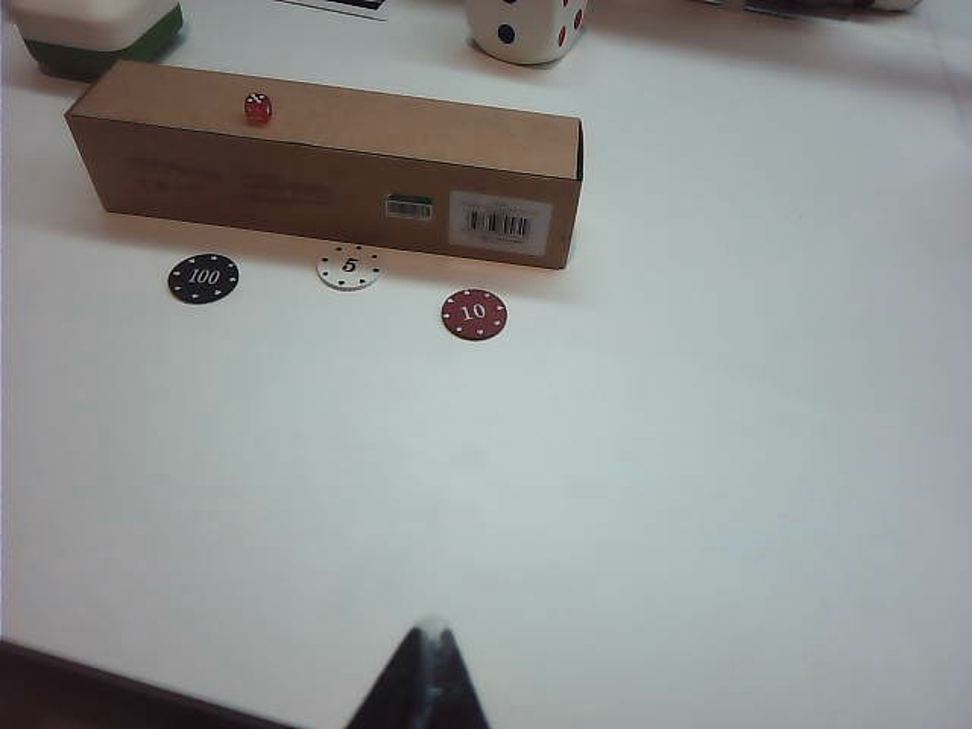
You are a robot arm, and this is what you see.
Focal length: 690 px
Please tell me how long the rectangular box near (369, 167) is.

28.9 cm

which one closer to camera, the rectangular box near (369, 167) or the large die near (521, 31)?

the rectangular box

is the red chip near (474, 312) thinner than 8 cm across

yep

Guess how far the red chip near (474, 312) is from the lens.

40.5 cm

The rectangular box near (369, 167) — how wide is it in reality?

9.0 cm

